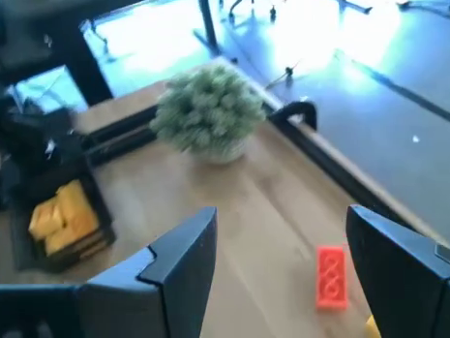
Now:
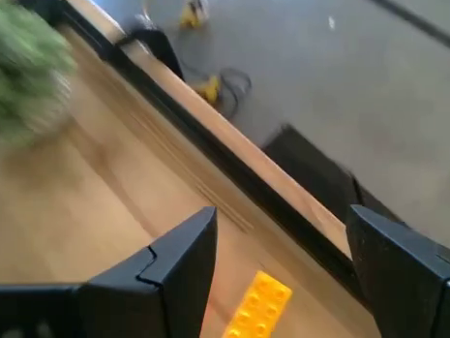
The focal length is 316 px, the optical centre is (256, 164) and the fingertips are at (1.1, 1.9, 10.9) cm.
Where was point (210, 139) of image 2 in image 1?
[348, 177]
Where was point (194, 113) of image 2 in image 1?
[333, 157]
